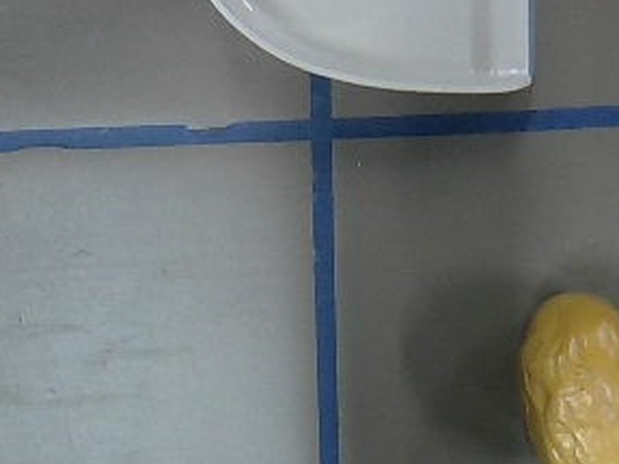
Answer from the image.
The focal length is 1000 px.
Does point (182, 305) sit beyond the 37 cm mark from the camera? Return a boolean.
True

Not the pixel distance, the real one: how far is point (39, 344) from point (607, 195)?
About 28.8 cm

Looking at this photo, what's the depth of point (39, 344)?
About 48.7 cm

